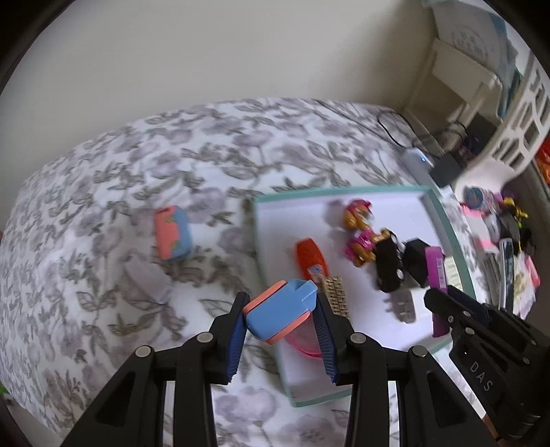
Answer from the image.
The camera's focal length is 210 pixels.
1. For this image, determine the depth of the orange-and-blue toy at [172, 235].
0.225 metres
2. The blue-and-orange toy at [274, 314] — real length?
0.038 metres
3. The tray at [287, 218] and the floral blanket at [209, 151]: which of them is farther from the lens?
The floral blanket
